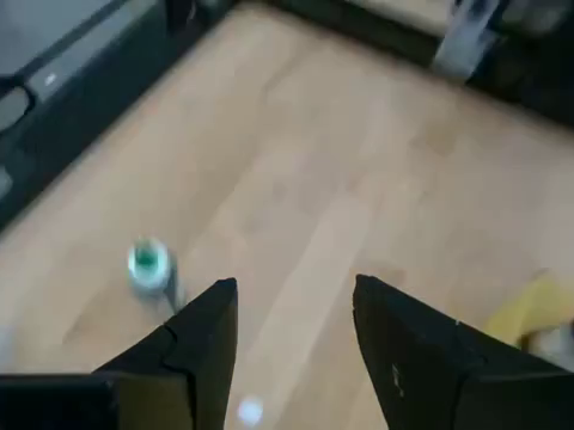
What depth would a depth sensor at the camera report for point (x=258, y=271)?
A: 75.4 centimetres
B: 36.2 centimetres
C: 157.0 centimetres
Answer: B
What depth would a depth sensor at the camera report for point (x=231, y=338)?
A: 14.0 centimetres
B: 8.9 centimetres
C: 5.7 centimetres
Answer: B
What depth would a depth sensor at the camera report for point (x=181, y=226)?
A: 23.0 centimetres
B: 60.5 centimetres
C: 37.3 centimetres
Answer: C
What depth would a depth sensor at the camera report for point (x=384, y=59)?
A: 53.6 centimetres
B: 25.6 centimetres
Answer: A
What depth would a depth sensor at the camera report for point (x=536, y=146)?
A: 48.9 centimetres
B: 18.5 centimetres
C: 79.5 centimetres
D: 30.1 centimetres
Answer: A
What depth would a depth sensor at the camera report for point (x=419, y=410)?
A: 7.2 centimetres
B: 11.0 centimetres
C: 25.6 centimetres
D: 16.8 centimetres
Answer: A
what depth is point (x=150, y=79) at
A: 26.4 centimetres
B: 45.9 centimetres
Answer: B
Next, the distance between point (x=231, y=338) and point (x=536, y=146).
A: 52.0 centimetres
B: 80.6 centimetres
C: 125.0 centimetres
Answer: A
